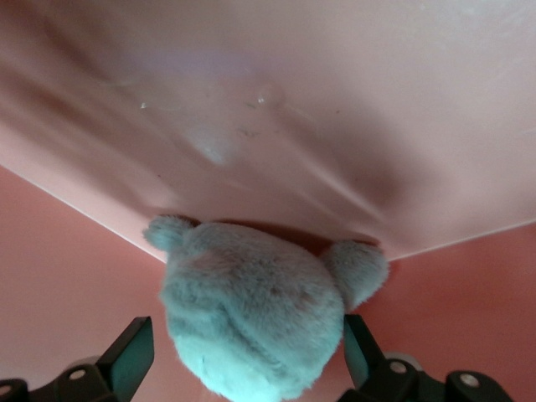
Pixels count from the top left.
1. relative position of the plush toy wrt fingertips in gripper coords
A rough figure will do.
1 cm right; 3 cm up; 5 cm back.
